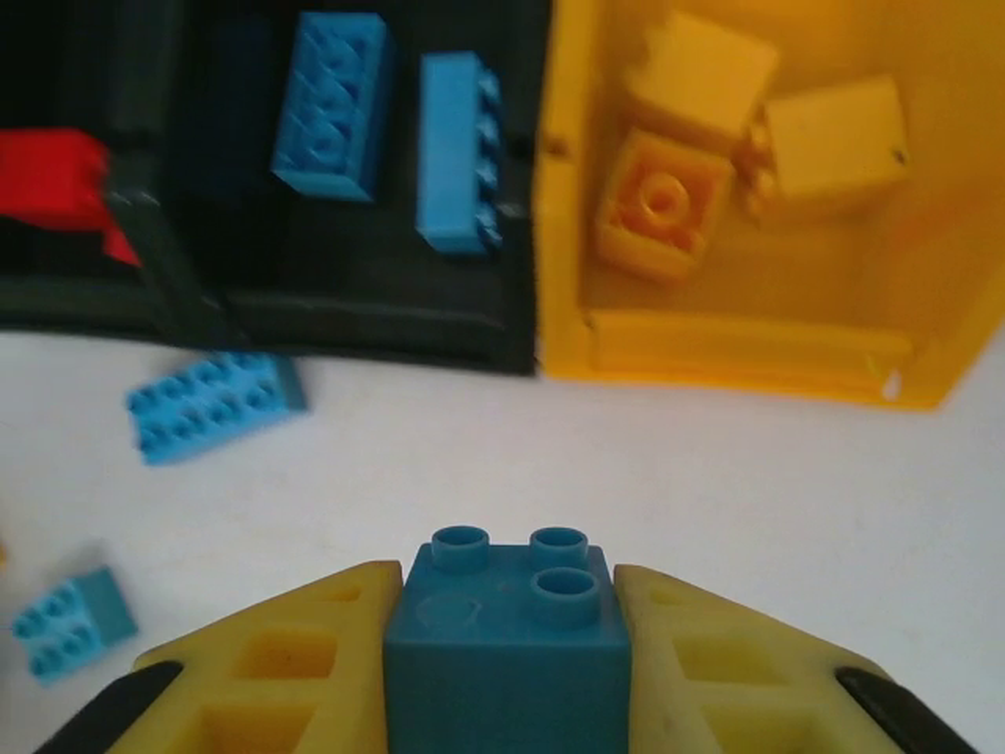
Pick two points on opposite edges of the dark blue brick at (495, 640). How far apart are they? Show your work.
Actual size ≈ 2.7 cm
Opposite edges: (383, 640), (628, 640)
Size in pixels = 628 - 383 = 245 px
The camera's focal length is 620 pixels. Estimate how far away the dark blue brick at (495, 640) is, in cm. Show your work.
Depth = focal length * actual size / size in pixels = 620 * 2.7 / 245 = 6.8 cm
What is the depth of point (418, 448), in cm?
23.9
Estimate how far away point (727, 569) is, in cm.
21.6
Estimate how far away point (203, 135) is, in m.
0.20
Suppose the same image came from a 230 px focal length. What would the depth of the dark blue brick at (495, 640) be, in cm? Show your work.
Depth = focal length * actual size / size in pixels = 230 * 2.7 / 245 = 2.5 cm
